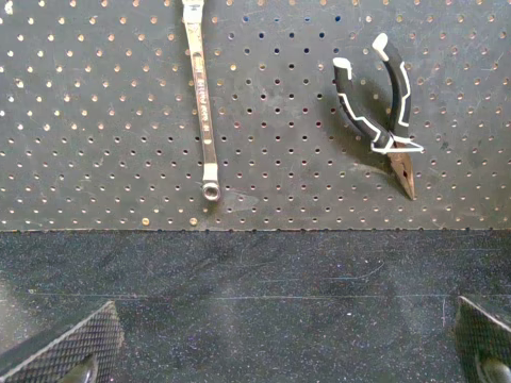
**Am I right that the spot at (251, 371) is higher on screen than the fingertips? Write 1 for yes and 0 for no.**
0.

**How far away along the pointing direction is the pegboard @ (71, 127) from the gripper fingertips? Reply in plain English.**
24.3 centimetres in the pointing direction.

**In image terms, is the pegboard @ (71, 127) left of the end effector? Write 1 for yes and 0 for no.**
1

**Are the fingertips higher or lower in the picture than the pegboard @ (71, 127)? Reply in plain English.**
The fingertips are lower in the picture.

